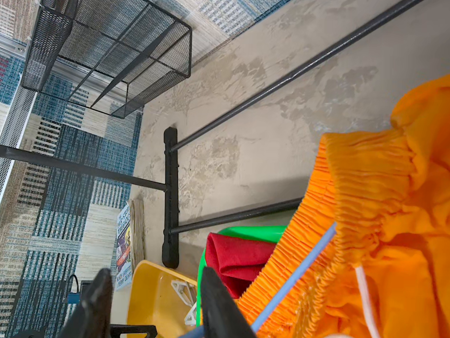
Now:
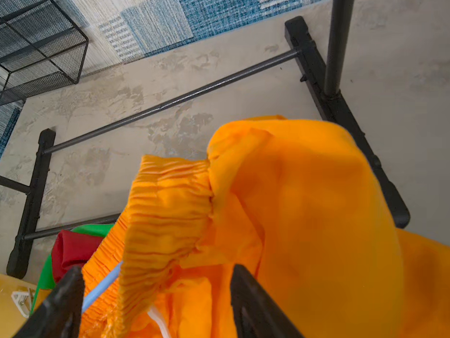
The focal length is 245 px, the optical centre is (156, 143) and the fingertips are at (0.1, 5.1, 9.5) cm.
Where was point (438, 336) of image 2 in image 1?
out of view
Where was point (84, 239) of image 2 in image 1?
[238, 243]
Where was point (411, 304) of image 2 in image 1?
out of view
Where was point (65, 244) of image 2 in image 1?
[217, 247]
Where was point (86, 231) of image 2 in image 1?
[237, 233]
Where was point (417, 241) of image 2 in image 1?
out of view
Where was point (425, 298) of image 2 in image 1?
out of view
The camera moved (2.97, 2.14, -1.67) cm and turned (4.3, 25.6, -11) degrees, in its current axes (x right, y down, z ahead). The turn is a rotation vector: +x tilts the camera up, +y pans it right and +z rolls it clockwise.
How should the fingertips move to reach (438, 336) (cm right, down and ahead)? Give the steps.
Match in image 1: out of view, so can't triangulate
Estimated depth ≈ 13.2 cm
Right of the camera ≈ 15.3 cm
Down from the camera ≈ 9.7 cm
Offset = (right, down, depth) - fingertips = (15.3, 9.7, 13.2) - (0.1, 5.1, 9.5) = (15.2, 4.6, 3.7) cm
Between the fingers? no
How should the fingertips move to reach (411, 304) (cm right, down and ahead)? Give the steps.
Match in image 1: out of view, so can't triangulate
Estimated depth ≈ 14.1 cm
Right of the camera ≈ 14.8 cm
Down from the camera ≈ 8.7 cm
Offset = (right, down, depth) - fingertips = (14.8, 8.7, 14.1) - (0.1, 5.1, 9.5) = (14.7, 3.6, 4.6) cm
Between the fingers? no
